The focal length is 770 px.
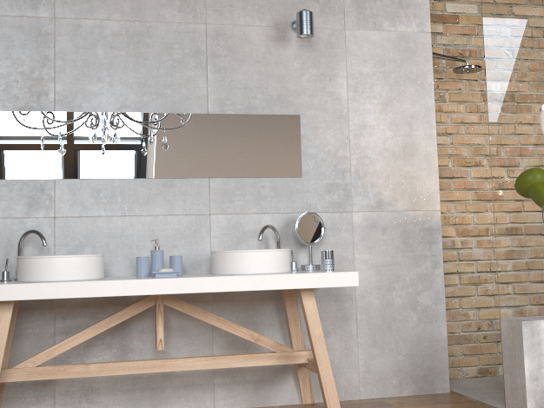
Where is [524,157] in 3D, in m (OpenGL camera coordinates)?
(1.39, 0.26, -4.24)

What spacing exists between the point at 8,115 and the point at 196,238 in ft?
4.09

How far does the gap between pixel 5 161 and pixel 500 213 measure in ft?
8.87

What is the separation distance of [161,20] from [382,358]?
94.0 inches

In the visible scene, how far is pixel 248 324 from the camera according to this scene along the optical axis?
176 inches

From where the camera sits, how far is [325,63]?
15.3 feet

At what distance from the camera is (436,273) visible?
476cm

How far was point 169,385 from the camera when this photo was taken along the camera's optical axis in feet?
14.2

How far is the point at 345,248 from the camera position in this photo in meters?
4.63

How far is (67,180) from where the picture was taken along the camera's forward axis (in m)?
4.27

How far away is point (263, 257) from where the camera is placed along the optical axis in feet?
13.2

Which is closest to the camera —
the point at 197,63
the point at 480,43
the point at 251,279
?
the point at 251,279

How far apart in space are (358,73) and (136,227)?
1.64m

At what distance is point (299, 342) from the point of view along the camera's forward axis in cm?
447

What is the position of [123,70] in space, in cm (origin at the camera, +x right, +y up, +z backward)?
(-85, 77, -438)

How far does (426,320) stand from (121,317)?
1858 mm

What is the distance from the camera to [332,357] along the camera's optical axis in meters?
4.57

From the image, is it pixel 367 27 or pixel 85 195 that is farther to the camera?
pixel 367 27

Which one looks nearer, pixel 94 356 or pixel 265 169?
pixel 94 356

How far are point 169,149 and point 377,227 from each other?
1336 millimetres

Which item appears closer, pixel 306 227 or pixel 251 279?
pixel 251 279

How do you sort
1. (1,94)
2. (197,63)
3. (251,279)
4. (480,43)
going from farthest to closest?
(480,43) > (197,63) > (1,94) > (251,279)

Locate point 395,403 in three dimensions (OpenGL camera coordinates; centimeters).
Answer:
(70, -113, -446)
